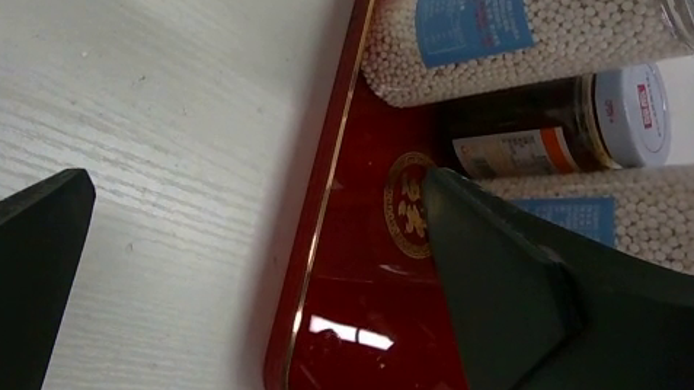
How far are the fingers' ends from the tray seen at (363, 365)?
about 15.1 cm
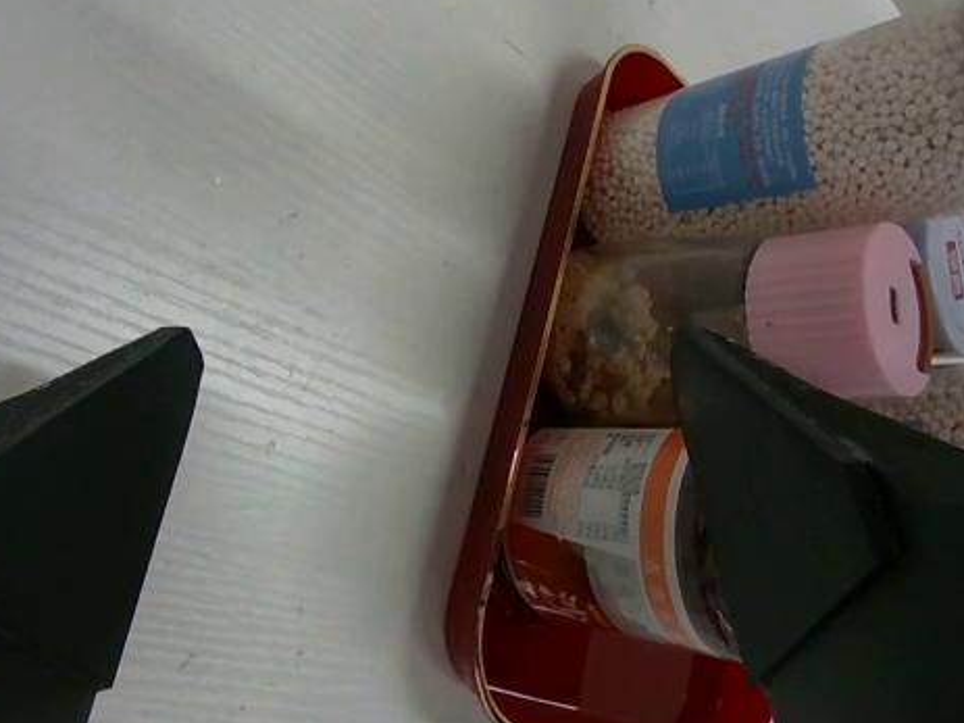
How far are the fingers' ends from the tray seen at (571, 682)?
about 17.2 cm
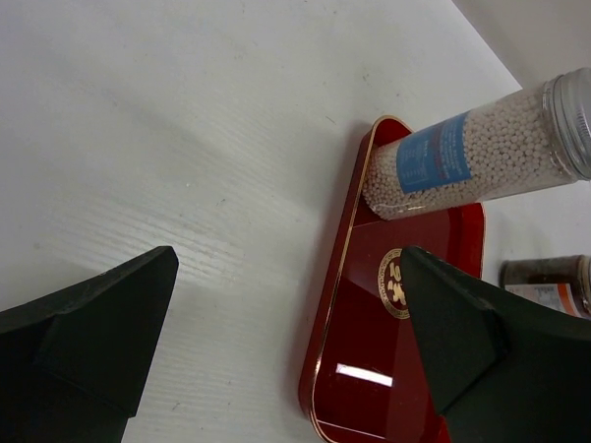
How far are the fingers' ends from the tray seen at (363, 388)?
about 16.3 cm
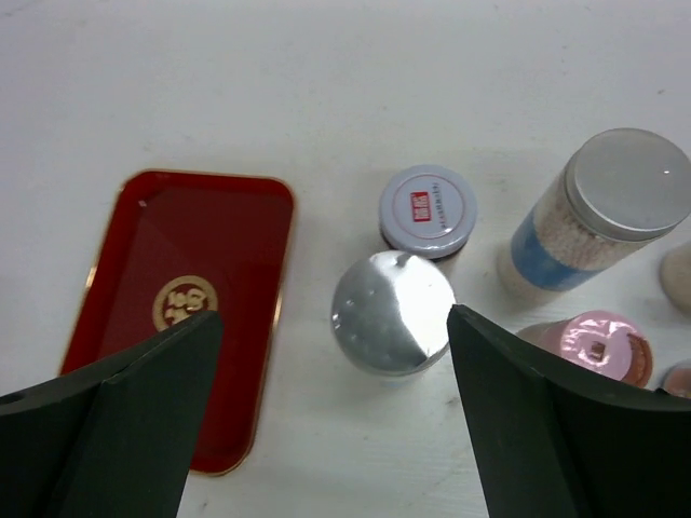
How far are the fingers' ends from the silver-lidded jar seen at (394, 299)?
about 5.1 cm
